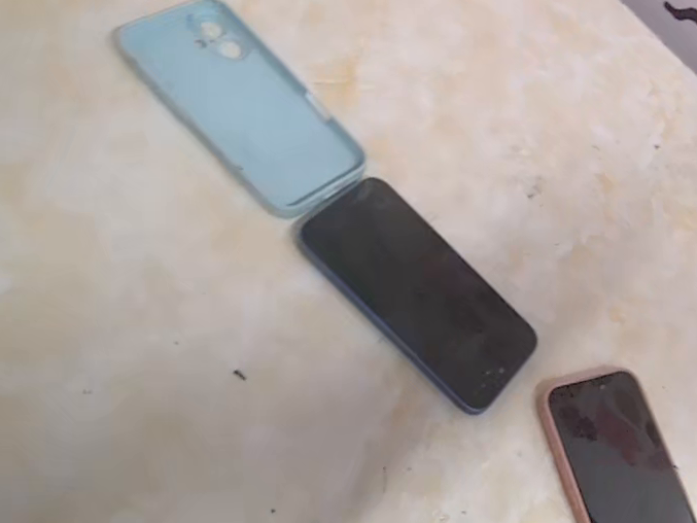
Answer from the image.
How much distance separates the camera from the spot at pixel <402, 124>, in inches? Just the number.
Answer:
19.6
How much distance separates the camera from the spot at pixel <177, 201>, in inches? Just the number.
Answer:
16.9
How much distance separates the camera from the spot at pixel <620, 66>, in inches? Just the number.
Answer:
23.5
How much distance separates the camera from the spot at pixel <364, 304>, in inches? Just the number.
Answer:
16.1
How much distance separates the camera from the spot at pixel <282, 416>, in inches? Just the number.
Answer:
14.7
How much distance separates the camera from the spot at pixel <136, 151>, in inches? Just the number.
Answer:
17.4
